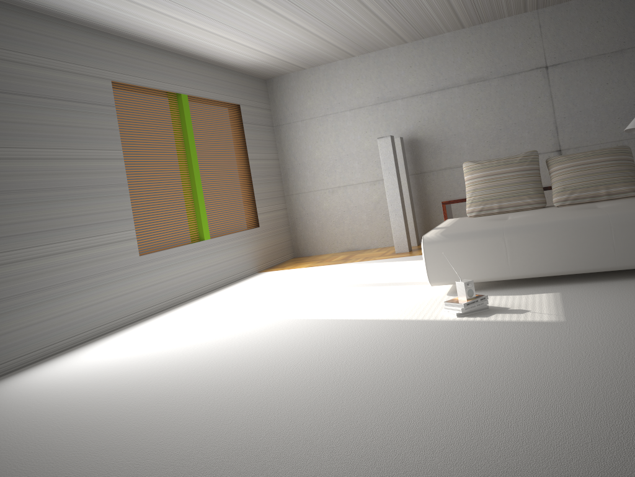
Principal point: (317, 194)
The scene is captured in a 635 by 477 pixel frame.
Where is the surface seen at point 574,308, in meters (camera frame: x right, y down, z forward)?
(1.70, 0.76, 3.63)

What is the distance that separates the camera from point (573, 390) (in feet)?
7.80

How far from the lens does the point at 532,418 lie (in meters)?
2.19

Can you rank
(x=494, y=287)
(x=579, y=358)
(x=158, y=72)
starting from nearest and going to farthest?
(x=579, y=358) → (x=494, y=287) → (x=158, y=72)

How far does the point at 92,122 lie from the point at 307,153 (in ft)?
14.1

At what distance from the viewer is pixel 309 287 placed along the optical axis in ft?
20.3

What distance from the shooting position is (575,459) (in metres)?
1.84

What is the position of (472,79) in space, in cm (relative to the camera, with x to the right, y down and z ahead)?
(235, -173, 828)

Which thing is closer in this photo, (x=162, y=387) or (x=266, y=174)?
(x=162, y=387)

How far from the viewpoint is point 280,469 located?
6.90 feet

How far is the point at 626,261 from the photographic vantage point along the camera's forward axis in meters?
4.13

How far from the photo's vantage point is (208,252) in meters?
7.16

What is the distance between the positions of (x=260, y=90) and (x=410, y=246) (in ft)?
12.0

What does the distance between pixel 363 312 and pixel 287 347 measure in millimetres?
927

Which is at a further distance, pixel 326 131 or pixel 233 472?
pixel 326 131

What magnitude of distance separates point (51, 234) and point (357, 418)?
364 cm

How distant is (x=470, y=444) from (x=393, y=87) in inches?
284

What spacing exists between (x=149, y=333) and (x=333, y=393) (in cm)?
281

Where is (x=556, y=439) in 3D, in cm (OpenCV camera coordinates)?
(87, 89, 199)

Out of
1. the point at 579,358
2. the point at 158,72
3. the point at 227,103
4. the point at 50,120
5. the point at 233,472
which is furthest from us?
the point at 227,103

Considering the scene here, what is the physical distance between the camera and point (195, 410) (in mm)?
2876

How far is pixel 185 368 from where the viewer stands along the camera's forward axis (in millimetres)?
3704
